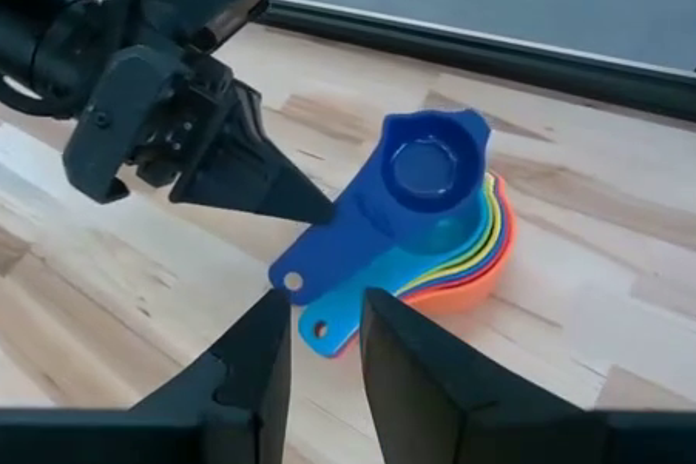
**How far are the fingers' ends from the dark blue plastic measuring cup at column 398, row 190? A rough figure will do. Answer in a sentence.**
From the end effector fingertips to the dark blue plastic measuring cup at column 398, row 190 it is 6 in.

